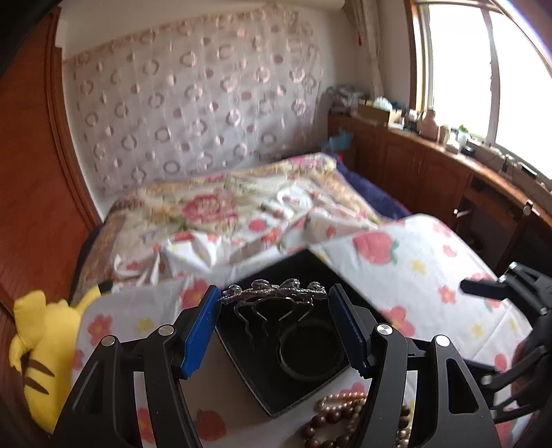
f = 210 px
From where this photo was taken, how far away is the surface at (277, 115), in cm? 174.1 cm.
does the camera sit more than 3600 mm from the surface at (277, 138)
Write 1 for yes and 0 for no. 0
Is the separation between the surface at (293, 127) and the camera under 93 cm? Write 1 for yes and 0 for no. 0
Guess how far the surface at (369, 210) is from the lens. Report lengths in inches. 34.0 in.
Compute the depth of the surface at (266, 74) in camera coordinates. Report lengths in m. 1.476 m.
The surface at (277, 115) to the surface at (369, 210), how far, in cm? 138.3 cm.
